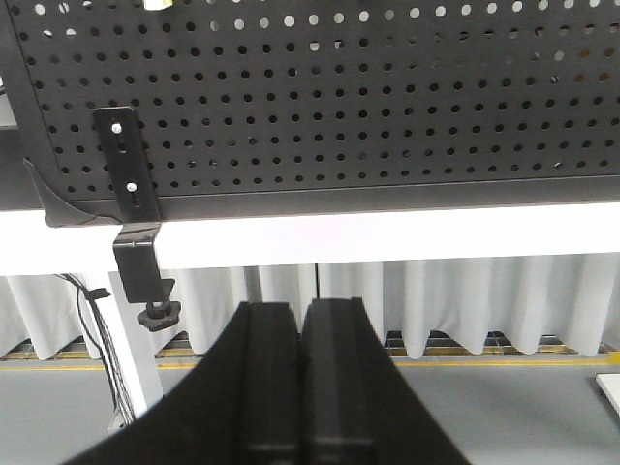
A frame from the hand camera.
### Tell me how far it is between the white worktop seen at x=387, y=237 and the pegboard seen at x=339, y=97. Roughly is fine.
11 cm

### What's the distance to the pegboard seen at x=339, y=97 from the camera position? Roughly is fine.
33 cm

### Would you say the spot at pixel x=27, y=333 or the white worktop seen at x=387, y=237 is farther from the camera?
the spot at pixel x=27, y=333

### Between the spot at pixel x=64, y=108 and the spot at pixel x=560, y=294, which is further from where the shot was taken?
the spot at pixel x=560, y=294

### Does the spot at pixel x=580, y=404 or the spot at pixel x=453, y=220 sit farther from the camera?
the spot at pixel x=580, y=404

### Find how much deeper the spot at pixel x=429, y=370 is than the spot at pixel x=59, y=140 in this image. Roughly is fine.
99 cm

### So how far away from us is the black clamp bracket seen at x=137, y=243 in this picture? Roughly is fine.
36 cm

